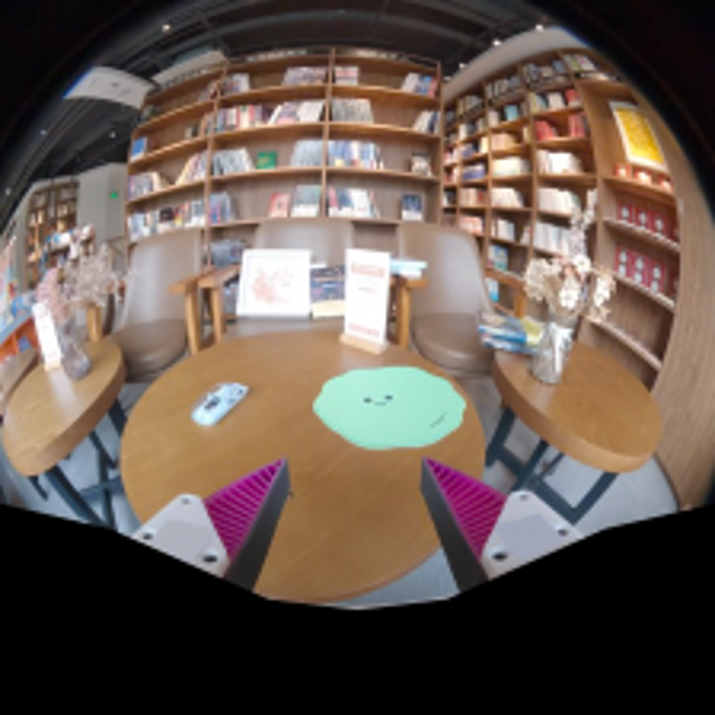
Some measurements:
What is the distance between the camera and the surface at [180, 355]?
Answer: 0.87 metres.
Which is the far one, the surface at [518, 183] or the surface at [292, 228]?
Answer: That's the surface at [518, 183].
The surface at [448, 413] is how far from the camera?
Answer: Close to 0.44 metres.
